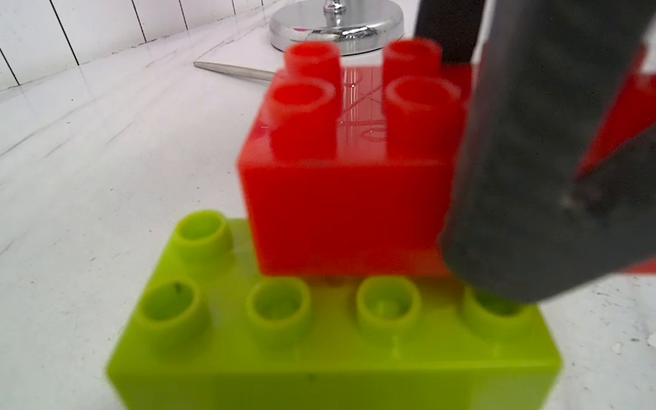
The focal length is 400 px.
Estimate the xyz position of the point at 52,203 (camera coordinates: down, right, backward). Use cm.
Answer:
(-0.1, -15.6, -23.1)

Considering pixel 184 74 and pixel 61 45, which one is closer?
pixel 184 74

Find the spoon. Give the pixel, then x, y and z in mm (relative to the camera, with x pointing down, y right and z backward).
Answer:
(235, 70), at (-109, -79, -344)

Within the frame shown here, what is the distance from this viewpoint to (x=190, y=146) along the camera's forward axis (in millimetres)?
269

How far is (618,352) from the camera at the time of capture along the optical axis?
5.43 inches

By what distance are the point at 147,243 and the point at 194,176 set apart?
5.4 centimetres

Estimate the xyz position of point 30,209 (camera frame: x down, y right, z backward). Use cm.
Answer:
(0.2, -16.6, -22.8)

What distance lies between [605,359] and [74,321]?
20.2 centimetres

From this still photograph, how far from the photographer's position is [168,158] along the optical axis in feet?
0.85

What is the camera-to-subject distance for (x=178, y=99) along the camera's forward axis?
32.2 centimetres

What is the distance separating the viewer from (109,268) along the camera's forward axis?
18.8cm

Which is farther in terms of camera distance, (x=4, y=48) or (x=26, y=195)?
(x=4, y=48)

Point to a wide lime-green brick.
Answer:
(330,371)

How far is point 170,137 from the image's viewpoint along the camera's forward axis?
0.28m

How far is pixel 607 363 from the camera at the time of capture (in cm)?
13.5

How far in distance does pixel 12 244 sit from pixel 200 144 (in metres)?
0.11

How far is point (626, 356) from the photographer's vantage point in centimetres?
13.7

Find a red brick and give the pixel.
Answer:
(342,187)

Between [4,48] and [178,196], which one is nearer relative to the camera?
[178,196]

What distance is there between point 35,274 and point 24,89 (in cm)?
24.9
